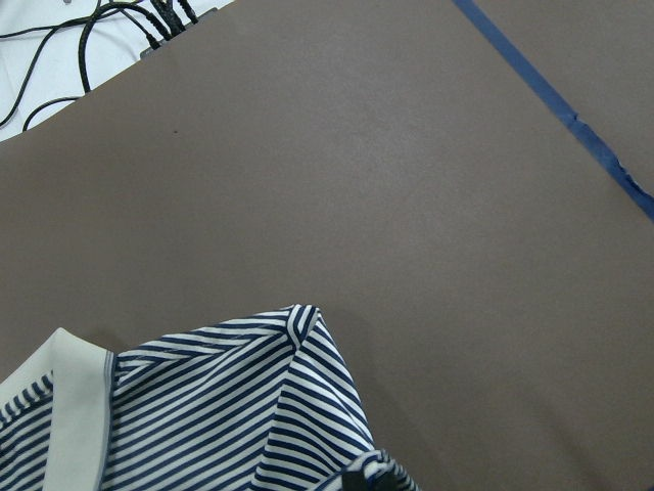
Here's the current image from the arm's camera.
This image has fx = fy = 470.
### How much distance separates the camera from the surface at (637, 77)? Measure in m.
About 0.277 m.

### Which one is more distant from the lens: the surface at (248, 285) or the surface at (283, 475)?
The more distant is the surface at (248, 285).

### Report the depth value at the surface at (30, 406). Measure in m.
The camera is 0.283 m from the surface at (30, 406).

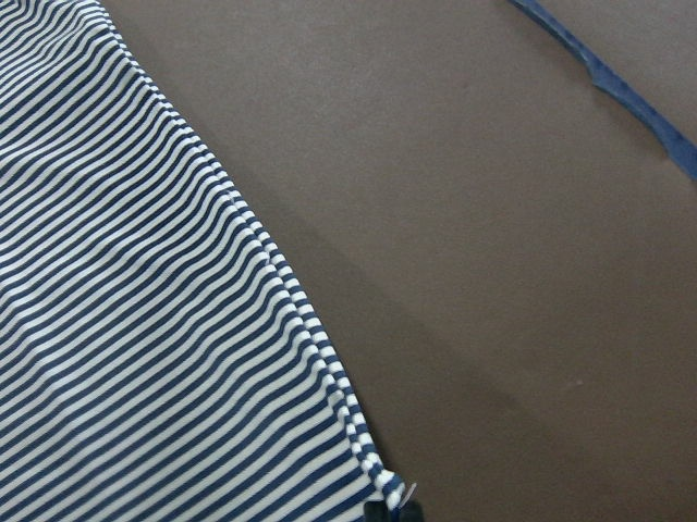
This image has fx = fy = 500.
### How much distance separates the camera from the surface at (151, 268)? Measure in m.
About 0.219 m.

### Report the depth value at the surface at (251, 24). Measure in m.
The camera is 0.246 m from the surface at (251, 24).

